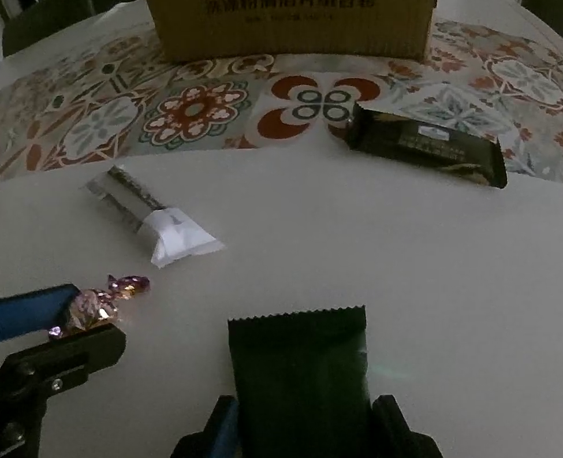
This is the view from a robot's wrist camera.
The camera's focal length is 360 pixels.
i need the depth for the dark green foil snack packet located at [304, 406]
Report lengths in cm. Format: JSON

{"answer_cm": 10.3}

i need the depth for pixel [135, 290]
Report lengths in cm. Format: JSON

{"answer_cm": 15.2}

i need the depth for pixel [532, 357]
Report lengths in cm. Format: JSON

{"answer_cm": 11.3}

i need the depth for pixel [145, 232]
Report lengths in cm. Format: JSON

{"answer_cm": 15.9}

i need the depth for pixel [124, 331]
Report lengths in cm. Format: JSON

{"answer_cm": 14.3}

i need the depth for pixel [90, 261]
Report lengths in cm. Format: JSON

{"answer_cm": 17.1}

